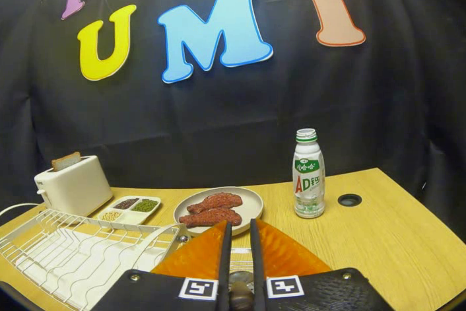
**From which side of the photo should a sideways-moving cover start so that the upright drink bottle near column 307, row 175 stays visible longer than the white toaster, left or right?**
left

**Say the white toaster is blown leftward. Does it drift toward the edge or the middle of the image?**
the edge

